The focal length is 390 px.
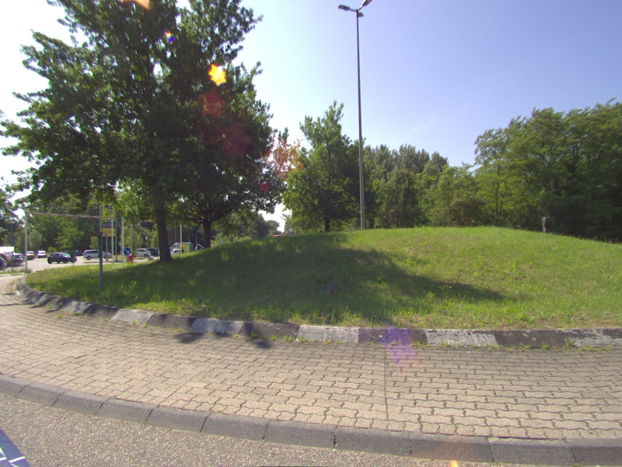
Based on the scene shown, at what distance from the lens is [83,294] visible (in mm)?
7270

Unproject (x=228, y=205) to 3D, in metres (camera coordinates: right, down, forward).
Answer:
(-4.51, -1.48, 20.86)

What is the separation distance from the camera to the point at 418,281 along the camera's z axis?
8064 mm

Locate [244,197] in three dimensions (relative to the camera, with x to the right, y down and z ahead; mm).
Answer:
(-4043, -2107, 23240)

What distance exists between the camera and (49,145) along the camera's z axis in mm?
9745

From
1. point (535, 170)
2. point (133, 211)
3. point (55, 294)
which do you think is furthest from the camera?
point (535, 170)

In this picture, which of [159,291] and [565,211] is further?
[565,211]

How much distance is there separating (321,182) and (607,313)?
23.1 metres

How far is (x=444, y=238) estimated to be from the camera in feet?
37.5

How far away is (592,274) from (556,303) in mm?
2704

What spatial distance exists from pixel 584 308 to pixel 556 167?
4417 cm

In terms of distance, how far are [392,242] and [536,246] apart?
3.69 meters

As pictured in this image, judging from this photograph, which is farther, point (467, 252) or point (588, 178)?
point (588, 178)

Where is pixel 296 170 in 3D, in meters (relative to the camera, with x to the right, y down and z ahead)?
(-1.09, -4.30, 27.33)

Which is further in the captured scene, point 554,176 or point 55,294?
point 554,176

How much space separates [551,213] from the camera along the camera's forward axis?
1546 inches

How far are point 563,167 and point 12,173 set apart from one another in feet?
160

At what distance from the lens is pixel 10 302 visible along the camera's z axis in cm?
758

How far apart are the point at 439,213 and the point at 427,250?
28873mm

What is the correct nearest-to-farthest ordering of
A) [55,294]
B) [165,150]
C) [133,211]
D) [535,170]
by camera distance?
[55,294], [165,150], [133,211], [535,170]

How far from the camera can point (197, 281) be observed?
928 cm

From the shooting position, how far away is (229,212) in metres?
21.6

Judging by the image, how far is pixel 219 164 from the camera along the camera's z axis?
32.7 ft
